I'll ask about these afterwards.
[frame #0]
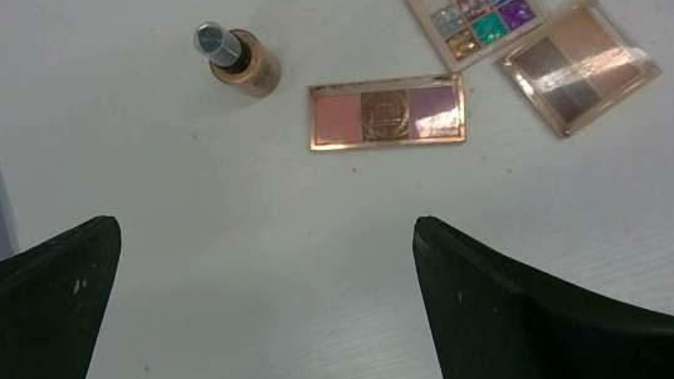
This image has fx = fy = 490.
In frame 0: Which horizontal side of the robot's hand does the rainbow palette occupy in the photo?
Right.
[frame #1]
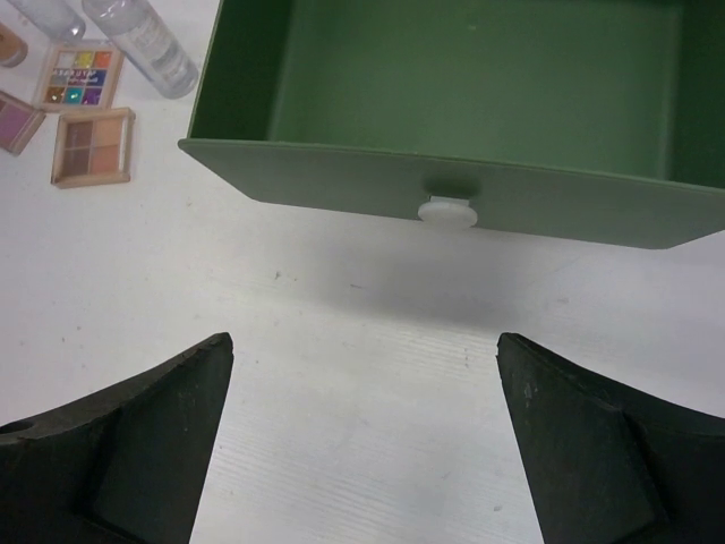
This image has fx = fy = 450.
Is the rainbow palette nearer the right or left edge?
Left.
